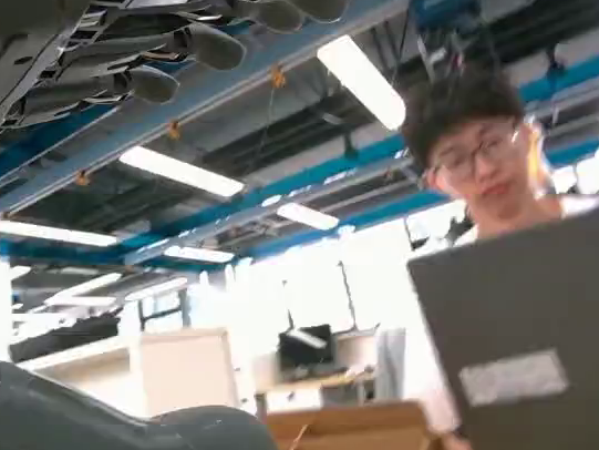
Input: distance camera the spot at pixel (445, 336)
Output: 15.1 inches
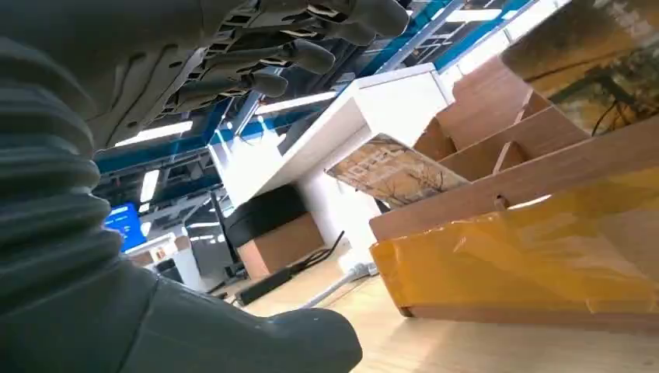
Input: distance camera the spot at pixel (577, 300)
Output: 4.6 inches
